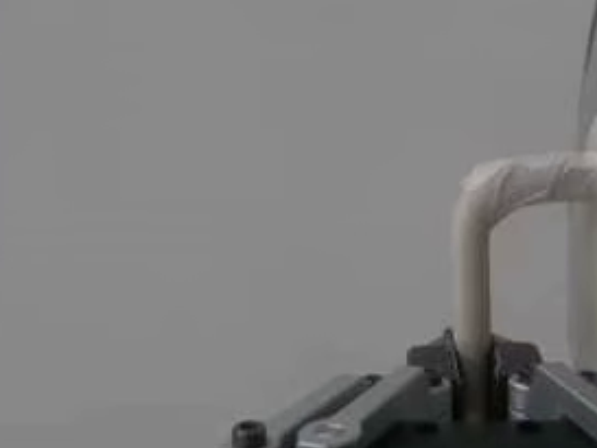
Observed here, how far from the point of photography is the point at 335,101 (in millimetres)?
494

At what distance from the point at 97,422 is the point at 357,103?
263 mm

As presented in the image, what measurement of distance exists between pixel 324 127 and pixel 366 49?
6.2cm

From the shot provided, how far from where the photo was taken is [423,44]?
0.491 meters

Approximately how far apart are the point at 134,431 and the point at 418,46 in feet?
1.026

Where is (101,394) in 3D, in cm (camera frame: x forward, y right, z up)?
(48.6, -12.0, -10.6)

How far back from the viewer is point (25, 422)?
486 mm

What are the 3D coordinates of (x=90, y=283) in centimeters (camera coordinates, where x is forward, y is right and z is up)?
(49.1, -12.9, -3.7)

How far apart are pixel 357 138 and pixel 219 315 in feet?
0.485

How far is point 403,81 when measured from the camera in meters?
0.491

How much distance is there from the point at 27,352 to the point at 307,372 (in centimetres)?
17.4

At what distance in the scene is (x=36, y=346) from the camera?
0.489m

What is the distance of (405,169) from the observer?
48.8cm

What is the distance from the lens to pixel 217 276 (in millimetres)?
491

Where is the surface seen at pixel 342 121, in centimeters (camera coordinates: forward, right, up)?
(49.3, 3.1, 7.0)

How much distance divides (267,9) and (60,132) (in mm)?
158

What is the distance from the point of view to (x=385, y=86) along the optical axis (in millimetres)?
491

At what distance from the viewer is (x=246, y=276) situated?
0.490m
